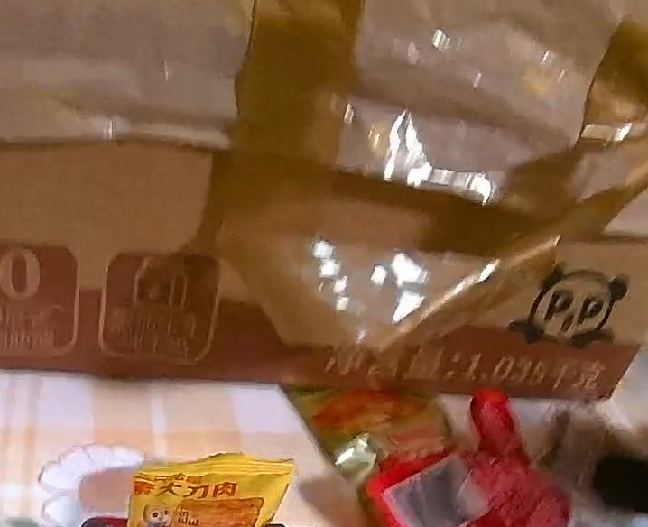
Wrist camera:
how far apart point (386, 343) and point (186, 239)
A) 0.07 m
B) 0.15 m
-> A
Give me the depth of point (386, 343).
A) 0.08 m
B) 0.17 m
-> B
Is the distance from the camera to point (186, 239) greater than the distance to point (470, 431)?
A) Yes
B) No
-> B
